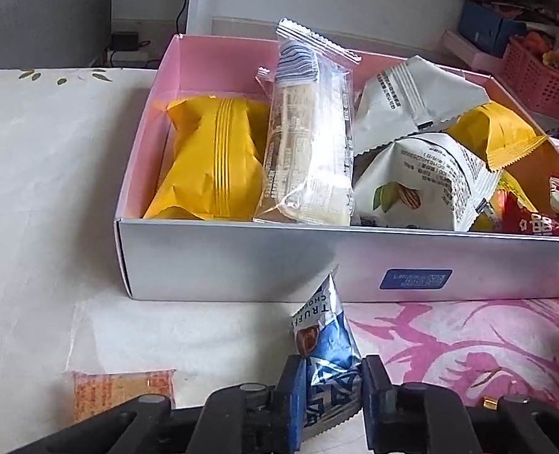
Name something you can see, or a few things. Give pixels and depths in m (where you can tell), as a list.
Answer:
- box [238,267]: 0.183 m
- clear-wrapped wafer bar [303,149]
- blue-and-white chocolate packet [327,360]: 0.141 m

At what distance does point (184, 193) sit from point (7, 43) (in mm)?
551

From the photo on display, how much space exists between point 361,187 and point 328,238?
52 millimetres

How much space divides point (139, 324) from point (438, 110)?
17.3 centimetres

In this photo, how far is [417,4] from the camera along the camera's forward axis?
3.544ft

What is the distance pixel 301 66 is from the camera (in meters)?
0.221

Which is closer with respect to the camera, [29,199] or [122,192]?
[122,192]

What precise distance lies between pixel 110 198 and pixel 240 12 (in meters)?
1.011

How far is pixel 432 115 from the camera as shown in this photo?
22.0cm

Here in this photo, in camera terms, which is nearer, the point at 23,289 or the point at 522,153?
the point at 23,289

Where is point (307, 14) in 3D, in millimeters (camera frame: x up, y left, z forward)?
(551, -61, 1111)

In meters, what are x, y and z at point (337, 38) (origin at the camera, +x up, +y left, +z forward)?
(0.504, -0.143, 1.154)

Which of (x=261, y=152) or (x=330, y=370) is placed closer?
(x=330, y=370)

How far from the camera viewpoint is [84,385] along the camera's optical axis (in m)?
0.141

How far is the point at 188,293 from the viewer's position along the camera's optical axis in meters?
0.192

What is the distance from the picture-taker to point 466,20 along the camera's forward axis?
105.4 centimetres

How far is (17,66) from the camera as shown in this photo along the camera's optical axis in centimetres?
58.9

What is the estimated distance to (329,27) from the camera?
1.138 meters
